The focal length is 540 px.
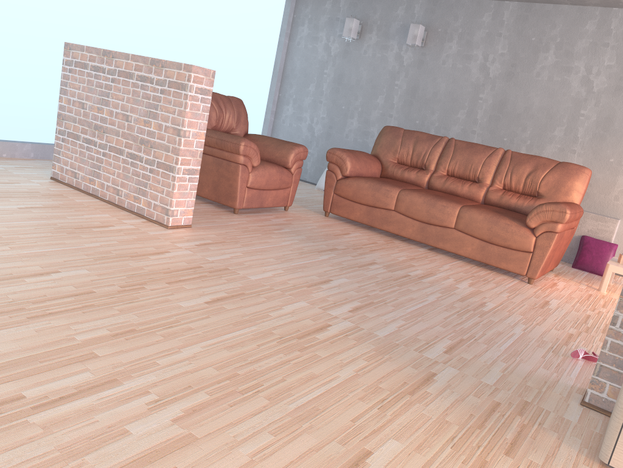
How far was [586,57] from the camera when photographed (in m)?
5.35

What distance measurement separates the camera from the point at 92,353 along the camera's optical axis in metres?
1.82

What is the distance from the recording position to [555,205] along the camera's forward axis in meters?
3.99

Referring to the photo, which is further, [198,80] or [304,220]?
[304,220]

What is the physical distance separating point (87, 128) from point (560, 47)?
15.0 feet

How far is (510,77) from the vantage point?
18.9 ft

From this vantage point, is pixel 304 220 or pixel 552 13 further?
pixel 552 13

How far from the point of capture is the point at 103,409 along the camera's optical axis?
1.53 meters

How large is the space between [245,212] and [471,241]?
1.88 metres

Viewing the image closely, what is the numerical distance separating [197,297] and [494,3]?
16.4ft

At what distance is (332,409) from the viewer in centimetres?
179

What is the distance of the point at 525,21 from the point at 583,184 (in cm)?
209

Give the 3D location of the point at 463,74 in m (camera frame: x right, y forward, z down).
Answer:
(1.70, 6.05, -1.78)

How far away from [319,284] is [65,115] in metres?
2.51

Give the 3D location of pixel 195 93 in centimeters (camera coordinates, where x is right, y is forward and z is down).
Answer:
(-73, 342, -89)

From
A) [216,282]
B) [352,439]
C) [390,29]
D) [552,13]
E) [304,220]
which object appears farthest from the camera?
[390,29]

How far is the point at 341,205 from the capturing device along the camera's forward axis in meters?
5.02

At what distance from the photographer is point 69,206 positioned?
141 inches

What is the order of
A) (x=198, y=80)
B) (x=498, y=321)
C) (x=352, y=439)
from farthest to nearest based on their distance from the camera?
1. (x=198, y=80)
2. (x=498, y=321)
3. (x=352, y=439)

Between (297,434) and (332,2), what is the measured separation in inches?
252

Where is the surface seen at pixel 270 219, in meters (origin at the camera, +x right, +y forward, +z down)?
(-0.34, 4.51, -0.12)

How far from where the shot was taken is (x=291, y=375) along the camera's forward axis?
1956mm

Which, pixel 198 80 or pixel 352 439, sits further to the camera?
pixel 198 80
